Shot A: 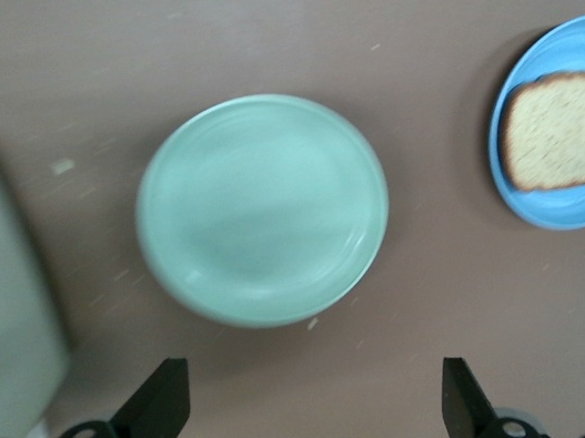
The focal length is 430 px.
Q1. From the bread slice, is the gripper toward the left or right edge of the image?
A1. left

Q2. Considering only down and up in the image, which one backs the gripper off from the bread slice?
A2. down

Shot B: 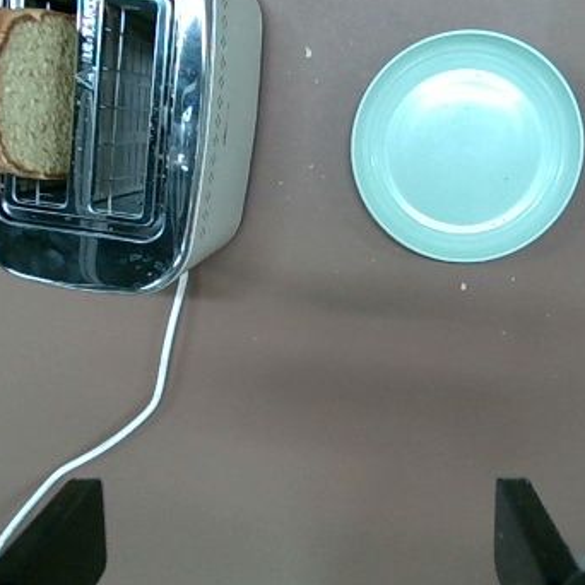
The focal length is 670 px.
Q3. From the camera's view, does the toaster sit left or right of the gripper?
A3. left

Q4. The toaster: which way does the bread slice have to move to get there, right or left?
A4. right

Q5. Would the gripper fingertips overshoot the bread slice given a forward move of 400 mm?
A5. yes

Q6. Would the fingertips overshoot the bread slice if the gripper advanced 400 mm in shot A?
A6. yes

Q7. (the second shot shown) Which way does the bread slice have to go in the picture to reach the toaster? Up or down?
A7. down

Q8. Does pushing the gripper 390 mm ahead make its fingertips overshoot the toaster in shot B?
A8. yes

